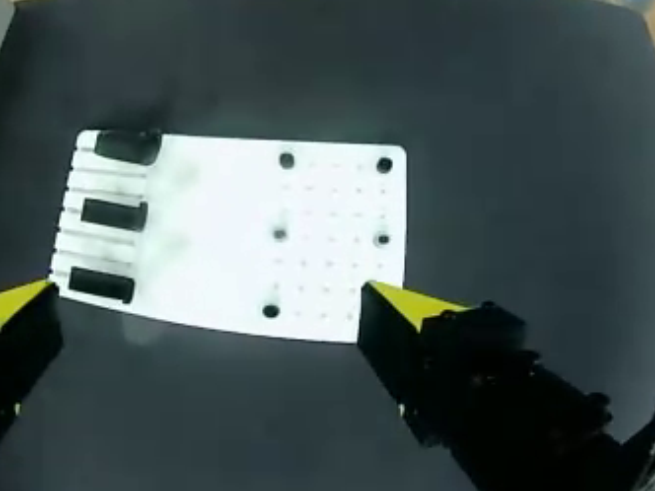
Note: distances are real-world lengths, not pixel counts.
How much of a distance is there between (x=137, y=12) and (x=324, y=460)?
469 millimetres

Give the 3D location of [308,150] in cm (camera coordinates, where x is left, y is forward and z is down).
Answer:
(1.5, 33.6, -7.7)

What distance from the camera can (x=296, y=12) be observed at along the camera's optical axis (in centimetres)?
36.0

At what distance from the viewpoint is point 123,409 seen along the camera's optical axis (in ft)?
1.015

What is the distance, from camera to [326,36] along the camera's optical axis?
1.173 ft

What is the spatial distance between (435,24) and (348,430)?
37.3cm

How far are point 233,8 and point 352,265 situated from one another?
273mm

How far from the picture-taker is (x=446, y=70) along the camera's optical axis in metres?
0.357

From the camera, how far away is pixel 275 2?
0.361 meters

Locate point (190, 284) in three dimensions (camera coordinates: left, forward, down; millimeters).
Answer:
(106, 319, 34)

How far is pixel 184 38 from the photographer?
0.352 metres

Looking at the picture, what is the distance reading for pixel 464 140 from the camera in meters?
0.348

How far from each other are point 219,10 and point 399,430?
0.423m

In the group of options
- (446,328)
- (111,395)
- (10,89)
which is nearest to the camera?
(446,328)

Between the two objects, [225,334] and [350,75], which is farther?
[350,75]

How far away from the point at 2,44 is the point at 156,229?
0.329m

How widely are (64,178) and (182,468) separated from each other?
287mm

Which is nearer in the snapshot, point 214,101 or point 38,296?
point 38,296

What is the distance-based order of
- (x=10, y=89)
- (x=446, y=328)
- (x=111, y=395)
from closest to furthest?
(x=446, y=328), (x=111, y=395), (x=10, y=89)

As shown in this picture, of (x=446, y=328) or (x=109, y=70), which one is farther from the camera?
(x=109, y=70)

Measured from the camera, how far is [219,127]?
13.46 inches

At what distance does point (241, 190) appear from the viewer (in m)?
0.329

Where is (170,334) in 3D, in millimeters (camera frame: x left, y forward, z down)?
(122, 319, 77)
